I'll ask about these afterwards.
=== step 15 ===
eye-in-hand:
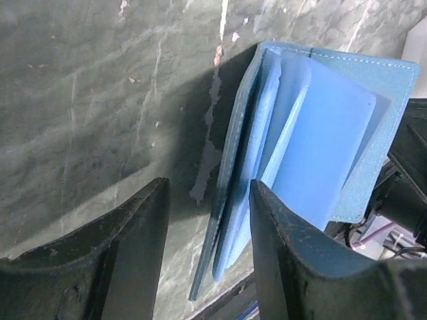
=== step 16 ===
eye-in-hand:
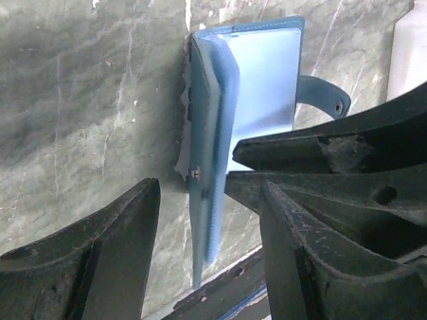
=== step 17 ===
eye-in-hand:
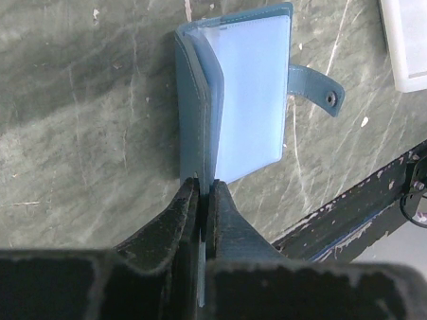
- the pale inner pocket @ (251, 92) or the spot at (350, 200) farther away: the spot at (350, 200)
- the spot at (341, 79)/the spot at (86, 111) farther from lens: the spot at (341, 79)
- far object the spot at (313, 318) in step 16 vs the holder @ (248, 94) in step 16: the holder @ (248, 94) in step 16
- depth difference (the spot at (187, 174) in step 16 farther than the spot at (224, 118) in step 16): 75 millimetres
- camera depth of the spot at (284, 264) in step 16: 91 millimetres
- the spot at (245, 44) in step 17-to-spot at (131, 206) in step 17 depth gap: 29 millimetres
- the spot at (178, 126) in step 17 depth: 218 millimetres
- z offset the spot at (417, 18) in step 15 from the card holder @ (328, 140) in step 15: 160 millimetres
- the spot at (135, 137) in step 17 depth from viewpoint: 204 millimetres
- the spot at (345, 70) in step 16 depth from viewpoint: 307 millimetres
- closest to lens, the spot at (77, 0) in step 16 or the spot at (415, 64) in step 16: the spot at (77, 0) in step 16
